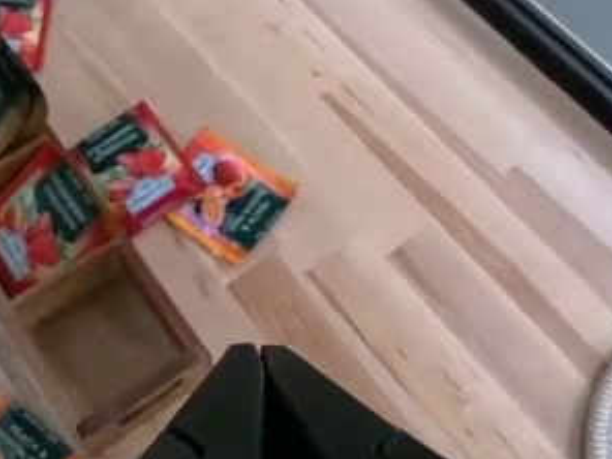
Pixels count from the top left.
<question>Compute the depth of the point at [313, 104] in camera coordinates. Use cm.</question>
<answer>46.2 cm</answer>
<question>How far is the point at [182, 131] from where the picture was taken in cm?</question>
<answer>43.8 cm</answer>
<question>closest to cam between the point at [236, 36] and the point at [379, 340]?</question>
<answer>The point at [379, 340]</answer>
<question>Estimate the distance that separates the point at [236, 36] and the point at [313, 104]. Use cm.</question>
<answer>7.6 cm</answer>
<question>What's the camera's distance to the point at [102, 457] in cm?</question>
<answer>34.9 cm</answer>
